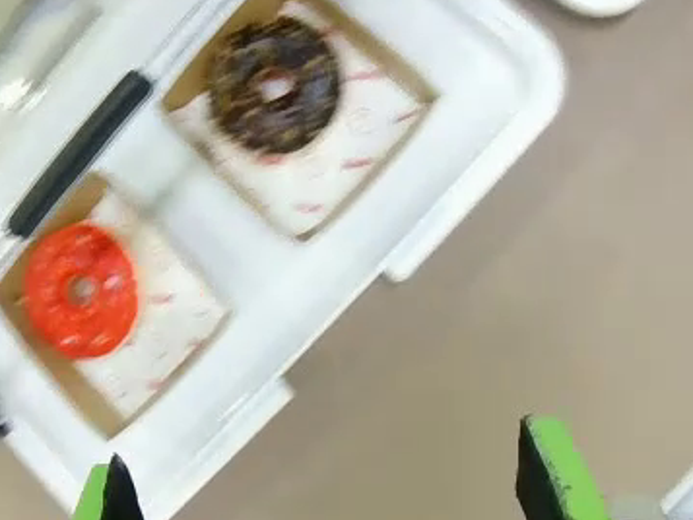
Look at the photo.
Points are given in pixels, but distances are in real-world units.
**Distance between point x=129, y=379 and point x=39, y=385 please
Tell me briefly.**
The 3D distance between point x=129, y=379 and point x=39, y=385 comes to 0.066 metres.

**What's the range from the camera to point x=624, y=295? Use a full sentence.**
The estimated depth of point x=624, y=295 from the camera is 0.487 metres.

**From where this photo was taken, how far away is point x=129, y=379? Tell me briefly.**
The scene depth at point x=129, y=379 is 0.447 metres.

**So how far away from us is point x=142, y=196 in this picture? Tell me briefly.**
Point x=142, y=196 has a depth from the camera of 0.454 metres.

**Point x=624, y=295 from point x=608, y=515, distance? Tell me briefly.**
The distance of point x=624, y=295 from point x=608, y=515 is about 0.407 metres.

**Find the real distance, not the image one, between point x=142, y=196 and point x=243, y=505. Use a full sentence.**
A straight line from point x=142, y=196 to point x=243, y=505 would be 0.223 metres long.

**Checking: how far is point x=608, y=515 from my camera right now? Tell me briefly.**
The distance from the camera to point x=608, y=515 is 0.112 metres.

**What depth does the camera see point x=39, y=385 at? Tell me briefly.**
Along the camera's viewing axis, point x=39, y=385 is 0.445 metres out.

